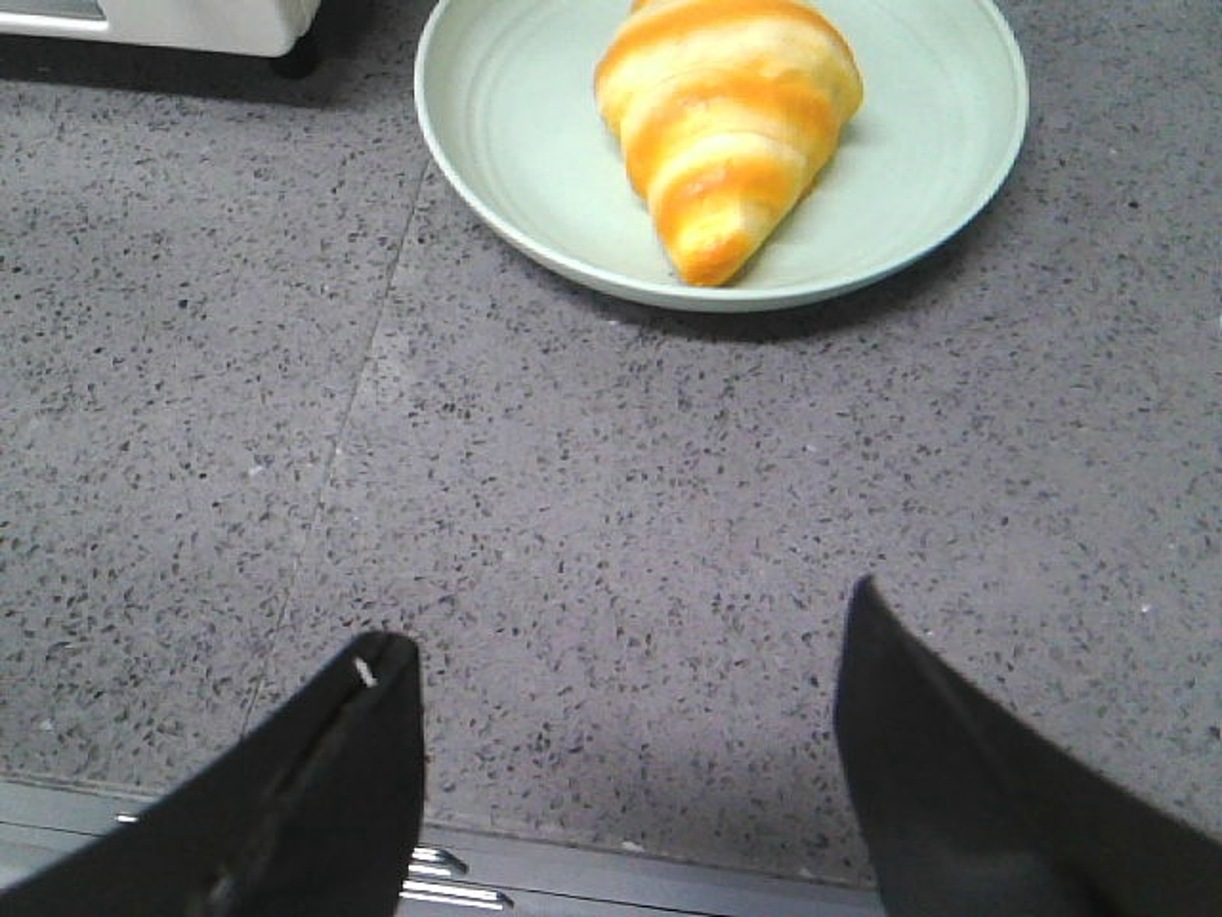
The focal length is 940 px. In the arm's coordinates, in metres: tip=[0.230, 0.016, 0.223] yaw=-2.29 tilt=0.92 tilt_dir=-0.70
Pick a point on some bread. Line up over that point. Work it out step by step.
Bread: pixel (726, 132)
Spot straight below the gripper: (643, 852)
Offset right in the image ~ 0.030 m
Offset up in the image ~ 0.186 m
Image right, in the arm's axes = (cos(yaw), sin(yaw)) = (cos(-2.29), sin(-2.29)) = (-0.659, -0.752)
Image up, in the arm's axes = (-sin(yaw), cos(yaw)) = (0.752, -0.659)
Move = offset right * image right + offset up * image up = 0.030 * (-0.659, -0.752) + 0.186 * (0.752, -0.659) = (0.120, -0.145) m
Target = tip + move = (0.230, 0.016) + (0.120, -0.145) = (0.350, -0.129) m
Distance to move = sqrt(0.120**2 + (-0.145)**2) = 0.188 m
Lined up before moving (within 0.02 m)? 0.188 >= 0.02, so no
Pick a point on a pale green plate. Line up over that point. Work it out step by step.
Pale green plate: pixel (506, 136)
Spot straight below the gripper: (643, 852)
Offset right in the image ~ -0.040 m
Offset up in the image ~ 0.224 m
Image right, in the arm's axes = (cos(yaw), sin(yaw)) = (cos(-2.29), sin(-2.29)) = (-0.659, -0.752)
Image up, in the arm's axes = (-sin(yaw), cos(yaw)) = (0.752, -0.659)
Move = offset right * image right + offset up * image up = -0.040 * (-0.659, -0.752) + 0.224 * (0.752, -0.659) = (0.195, -0.118) m
Target = tip + move = (0.230, 0.016) + (0.195, -0.118) = (0.425, -0.102) m
Distance to move = sqrt(0.195**2 + (-0.118)**2) = 0.228 m
Lined up before moving (within 0.02 m)? 0.228 >= 0.02, so no
